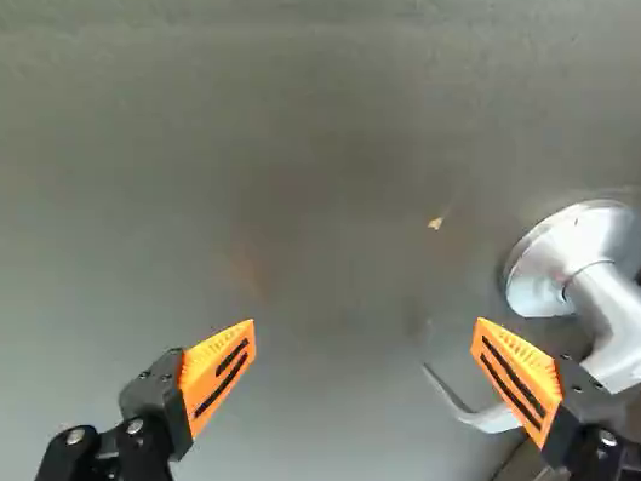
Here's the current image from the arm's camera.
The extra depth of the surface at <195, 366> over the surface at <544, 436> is 0.039 m.
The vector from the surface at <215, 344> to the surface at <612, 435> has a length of 0.172 m.
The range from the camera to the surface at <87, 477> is 0.102 m.
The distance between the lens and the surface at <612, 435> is 0.084 m.
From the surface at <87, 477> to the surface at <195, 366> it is 0.048 m.
